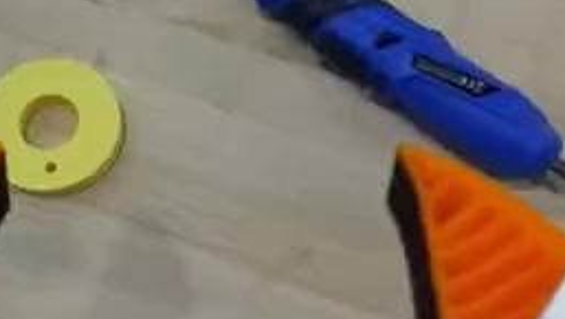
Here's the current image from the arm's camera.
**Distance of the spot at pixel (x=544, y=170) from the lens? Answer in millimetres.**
484 millimetres

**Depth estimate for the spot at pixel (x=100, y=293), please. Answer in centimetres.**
46.6 centimetres

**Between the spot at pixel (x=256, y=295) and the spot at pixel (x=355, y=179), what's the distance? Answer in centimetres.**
9.4 centimetres

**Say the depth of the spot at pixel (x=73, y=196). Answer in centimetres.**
48.5 centimetres

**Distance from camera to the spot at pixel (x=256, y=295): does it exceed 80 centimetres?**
No

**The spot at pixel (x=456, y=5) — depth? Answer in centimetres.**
55.1 centimetres

